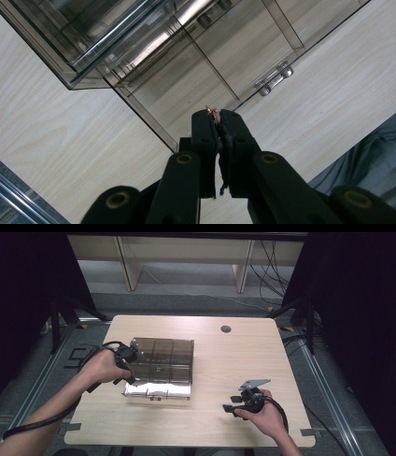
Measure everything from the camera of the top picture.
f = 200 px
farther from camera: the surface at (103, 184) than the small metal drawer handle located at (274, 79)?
yes
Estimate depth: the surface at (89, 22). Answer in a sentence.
In this image, the depth of the surface at (89, 22) is roughly 20.3 centimetres.
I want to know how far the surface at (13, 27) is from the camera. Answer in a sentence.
The estimated depth of the surface at (13, 27) from the camera is 11.0 centimetres.
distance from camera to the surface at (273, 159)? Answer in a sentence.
The depth of the surface at (273, 159) is 7.1 centimetres.
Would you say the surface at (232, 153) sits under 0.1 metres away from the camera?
yes
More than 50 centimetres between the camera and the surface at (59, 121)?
no
